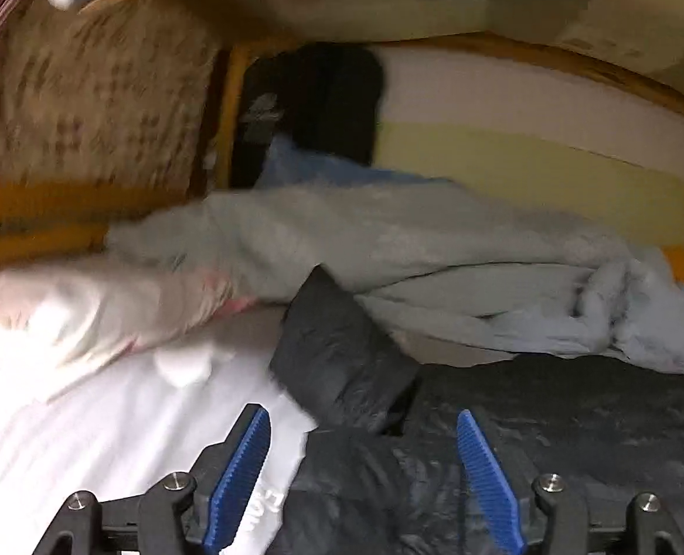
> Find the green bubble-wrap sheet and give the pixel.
not in frame
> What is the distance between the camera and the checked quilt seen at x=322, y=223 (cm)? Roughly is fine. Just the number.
checked quilt not visible
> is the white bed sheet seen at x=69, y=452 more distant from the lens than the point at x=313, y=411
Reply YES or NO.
NO
